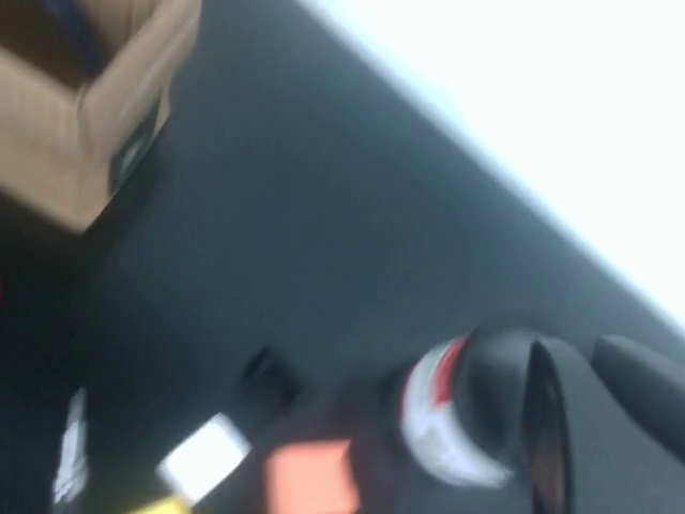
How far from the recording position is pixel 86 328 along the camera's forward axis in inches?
14.02

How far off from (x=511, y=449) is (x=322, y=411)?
0.377 ft

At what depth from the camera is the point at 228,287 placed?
0.391m

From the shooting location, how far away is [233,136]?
0.432 m

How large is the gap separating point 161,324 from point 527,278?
0.844 ft

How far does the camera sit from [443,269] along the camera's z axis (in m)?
0.448

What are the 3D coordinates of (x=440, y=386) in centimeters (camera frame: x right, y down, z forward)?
(5.3, 6.1, 34.6)

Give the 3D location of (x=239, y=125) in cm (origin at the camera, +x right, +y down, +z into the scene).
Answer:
(-6.8, -9.7, 43.7)

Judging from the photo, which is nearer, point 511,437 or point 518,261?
point 511,437

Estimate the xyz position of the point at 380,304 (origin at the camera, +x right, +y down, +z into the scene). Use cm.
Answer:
(2.6, 2.2, 42.1)

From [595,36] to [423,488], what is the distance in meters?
0.289

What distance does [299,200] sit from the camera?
1.411 ft

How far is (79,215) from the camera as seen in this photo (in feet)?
1.157

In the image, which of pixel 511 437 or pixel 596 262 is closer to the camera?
pixel 511 437

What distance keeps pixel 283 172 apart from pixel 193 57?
0.101 metres

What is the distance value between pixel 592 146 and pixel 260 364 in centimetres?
26.8

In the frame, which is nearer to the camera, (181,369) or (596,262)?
(181,369)

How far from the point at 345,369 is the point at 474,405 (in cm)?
9.7

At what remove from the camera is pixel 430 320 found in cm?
42.9

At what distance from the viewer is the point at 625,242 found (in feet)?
1.593

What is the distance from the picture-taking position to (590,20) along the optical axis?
15.31 inches
